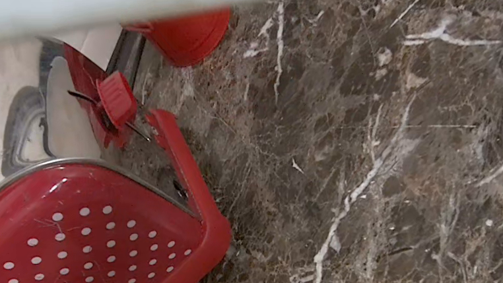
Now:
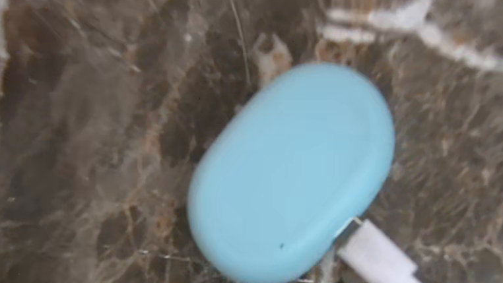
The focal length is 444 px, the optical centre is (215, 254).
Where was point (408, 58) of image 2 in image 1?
[436, 46]
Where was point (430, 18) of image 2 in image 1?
[445, 32]
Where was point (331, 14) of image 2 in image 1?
[407, 37]
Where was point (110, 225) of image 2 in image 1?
[320, 120]
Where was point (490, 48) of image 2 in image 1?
[468, 38]
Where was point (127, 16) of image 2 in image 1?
[328, 50]
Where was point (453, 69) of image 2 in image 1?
[453, 47]
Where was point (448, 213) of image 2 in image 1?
[451, 95]
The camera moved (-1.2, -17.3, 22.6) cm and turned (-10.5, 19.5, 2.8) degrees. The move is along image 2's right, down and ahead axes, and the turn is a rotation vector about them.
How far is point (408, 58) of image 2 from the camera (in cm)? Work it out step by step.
Same point in image 1: (436, 46)
Lens distortion: small, but non-square pixels can throw off triangulation
Estimated depth ≈ 13.0 cm
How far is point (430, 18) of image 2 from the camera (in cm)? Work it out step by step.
Same point in image 1: (445, 32)
Lens distortion: small, but non-square pixels can throw off triangulation
Estimated depth ≈ 13.0 cm
